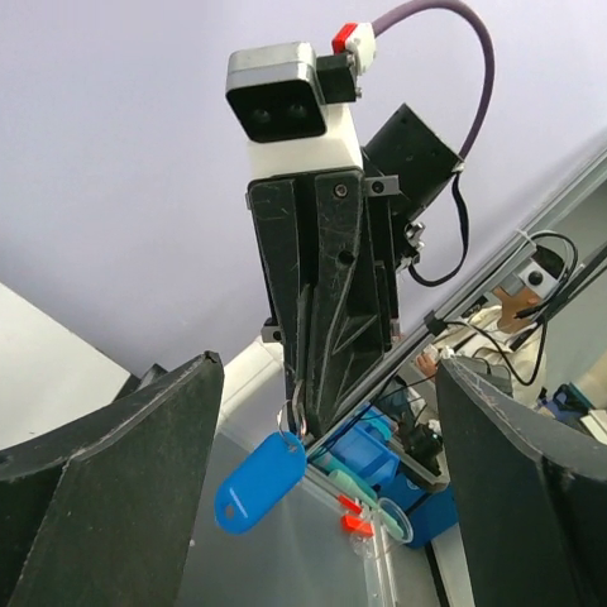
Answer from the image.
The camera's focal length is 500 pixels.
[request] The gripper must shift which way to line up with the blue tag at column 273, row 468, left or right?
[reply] left
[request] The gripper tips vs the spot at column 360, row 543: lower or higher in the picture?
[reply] higher
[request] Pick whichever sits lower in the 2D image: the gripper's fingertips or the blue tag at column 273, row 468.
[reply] the blue tag at column 273, row 468
